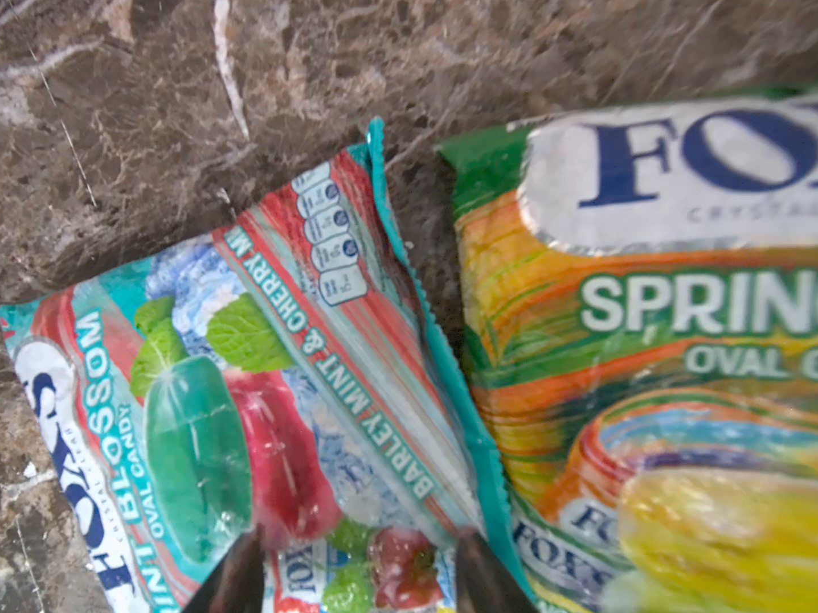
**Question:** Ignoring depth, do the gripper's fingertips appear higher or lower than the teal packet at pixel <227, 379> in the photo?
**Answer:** lower

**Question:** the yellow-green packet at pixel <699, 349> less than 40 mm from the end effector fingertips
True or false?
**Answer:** false

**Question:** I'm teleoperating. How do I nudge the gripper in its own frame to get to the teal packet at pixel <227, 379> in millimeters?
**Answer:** 33 to the left, 32 up and 24 forward

